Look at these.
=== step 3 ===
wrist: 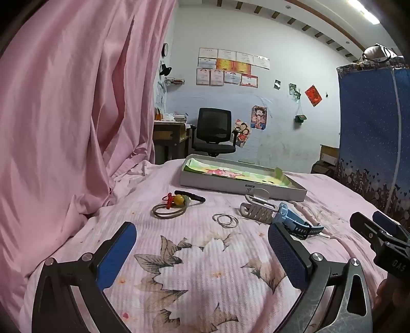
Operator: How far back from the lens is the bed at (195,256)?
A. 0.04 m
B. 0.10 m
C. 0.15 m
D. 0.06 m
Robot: C.
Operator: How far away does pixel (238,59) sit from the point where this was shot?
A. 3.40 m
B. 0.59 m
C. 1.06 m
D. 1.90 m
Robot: D.
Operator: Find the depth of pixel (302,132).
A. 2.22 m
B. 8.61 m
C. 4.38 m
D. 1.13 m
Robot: A.
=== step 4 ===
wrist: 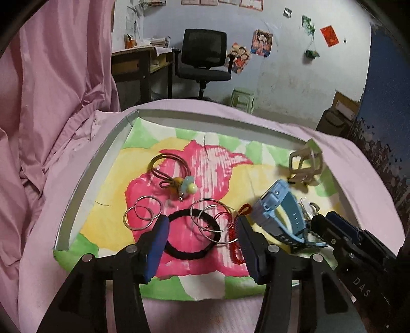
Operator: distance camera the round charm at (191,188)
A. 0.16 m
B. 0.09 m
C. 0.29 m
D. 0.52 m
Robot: A.
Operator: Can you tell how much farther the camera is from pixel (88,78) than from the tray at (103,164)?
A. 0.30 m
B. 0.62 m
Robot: A.
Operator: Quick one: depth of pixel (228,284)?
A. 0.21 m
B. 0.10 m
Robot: B.
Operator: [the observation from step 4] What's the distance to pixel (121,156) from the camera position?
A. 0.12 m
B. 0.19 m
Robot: B.
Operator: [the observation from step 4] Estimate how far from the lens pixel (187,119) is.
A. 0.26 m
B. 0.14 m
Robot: A.
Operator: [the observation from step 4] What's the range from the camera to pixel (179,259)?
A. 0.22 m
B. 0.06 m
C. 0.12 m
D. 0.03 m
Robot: C.
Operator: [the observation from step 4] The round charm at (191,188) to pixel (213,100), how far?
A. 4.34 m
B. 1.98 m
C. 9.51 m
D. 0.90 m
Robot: B.
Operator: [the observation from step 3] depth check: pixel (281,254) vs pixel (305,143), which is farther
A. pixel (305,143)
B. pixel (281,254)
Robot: A.
